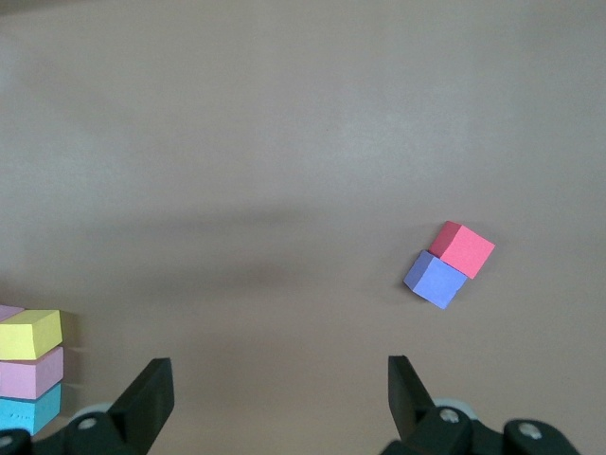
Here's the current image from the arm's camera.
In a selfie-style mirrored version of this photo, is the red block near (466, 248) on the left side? yes
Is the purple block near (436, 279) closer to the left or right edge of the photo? right
